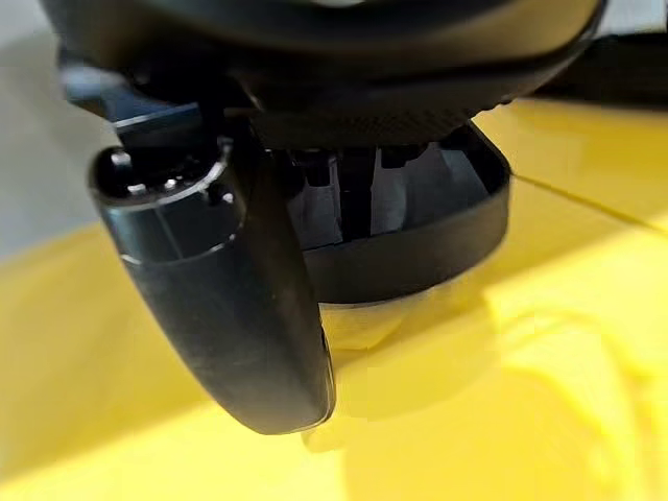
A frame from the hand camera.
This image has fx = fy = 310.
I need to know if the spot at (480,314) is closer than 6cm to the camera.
No
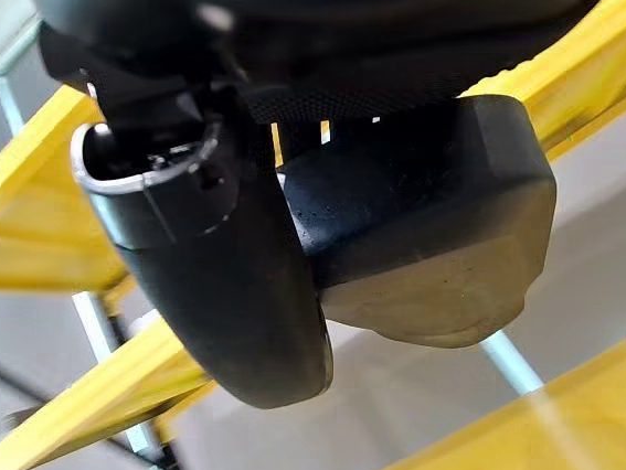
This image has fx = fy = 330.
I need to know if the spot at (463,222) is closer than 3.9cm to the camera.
No
